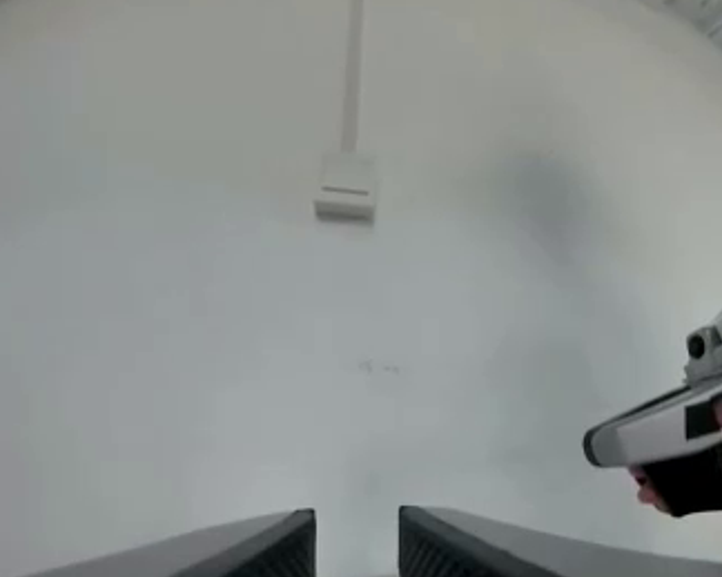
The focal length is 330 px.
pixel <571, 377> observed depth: 50.5 cm
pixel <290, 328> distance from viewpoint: 47.4 cm
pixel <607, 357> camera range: 52.2 cm
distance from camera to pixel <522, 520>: 43.8 cm
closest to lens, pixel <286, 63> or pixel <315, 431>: pixel <315, 431>
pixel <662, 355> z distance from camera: 54.0 cm
